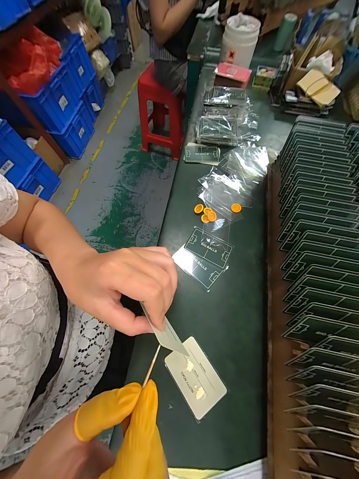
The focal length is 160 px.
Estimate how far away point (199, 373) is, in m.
0.226
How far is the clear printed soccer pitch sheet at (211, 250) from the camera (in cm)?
29.6
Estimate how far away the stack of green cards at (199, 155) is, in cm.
38.1
